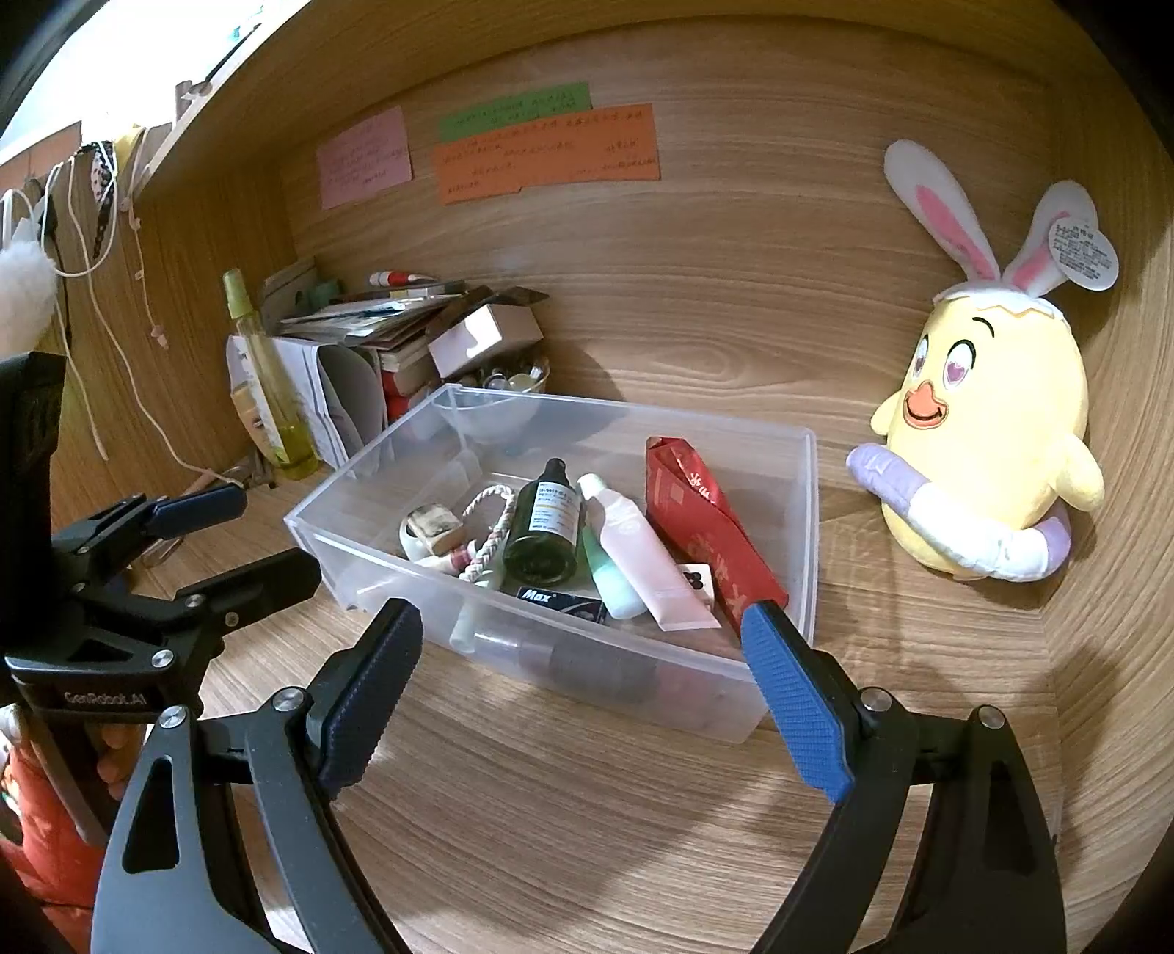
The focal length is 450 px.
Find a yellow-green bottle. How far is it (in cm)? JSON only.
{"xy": [291, 448], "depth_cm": 38.4}
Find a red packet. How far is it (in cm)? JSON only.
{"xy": [690, 511], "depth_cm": 23.6}
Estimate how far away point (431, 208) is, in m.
0.364
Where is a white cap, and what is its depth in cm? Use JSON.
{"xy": [588, 485], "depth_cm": 30.2}
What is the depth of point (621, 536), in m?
0.256
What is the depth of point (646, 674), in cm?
15.7
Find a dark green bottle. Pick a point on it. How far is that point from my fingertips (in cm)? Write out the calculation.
Where the fingertips would meet: at (582, 611), depth ≈ 12.9 cm
Dark green bottle: at (544, 534), depth ≈ 23.6 cm
Ahead = object depth − fingertip depth = 23.6 − 12.9 = 10.7 cm
Right of the fingertips ≈ -1.9 cm
Down from the fingertips ≈ -1.2 cm
Straight-line distance = √(ahead² + right² + down²) = √(10.7² + (-1.9)² + (-1.2)²) = 10.9 cm
